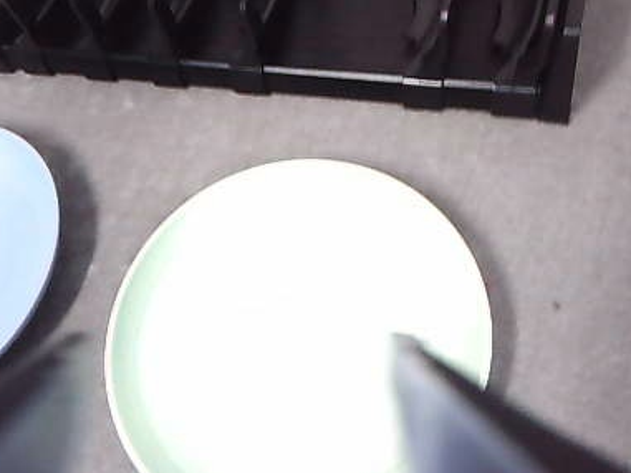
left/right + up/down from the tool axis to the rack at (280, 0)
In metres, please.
0.019 to the right, then 0.020 up

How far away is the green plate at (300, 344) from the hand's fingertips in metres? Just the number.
0.282

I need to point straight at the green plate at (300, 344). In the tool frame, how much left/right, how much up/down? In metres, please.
0.026 to the right, then 0.143 down

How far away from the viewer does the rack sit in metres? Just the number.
0.493

